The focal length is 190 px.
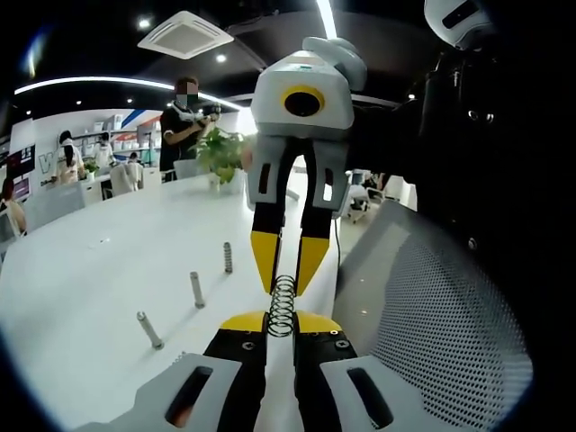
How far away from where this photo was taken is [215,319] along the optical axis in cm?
22.5

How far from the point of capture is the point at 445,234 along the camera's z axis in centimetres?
17.7

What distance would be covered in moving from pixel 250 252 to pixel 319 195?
0.295 meters

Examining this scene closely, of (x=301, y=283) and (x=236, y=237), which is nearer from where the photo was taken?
(x=301, y=283)

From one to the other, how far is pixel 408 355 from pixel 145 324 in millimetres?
270

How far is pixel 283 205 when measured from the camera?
0.492 ft

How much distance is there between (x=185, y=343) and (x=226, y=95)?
6164 millimetres

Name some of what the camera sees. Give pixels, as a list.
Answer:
- spring (283, 301)
- mesh office chair (433, 297)

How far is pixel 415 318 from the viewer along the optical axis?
15.2 centimetres

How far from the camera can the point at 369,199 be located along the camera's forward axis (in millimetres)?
2836

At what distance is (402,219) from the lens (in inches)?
10.53

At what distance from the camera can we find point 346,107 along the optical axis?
0.108 m

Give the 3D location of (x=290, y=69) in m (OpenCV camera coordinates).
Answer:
(0.003, -0.092, 0.087)

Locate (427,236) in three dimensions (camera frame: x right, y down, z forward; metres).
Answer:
(0.193, 0.018, 0.205)

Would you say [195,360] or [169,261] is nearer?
[195,360]

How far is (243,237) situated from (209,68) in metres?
4.624

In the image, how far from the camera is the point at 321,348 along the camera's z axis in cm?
6.5

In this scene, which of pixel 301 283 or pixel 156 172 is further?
pixel 156 172
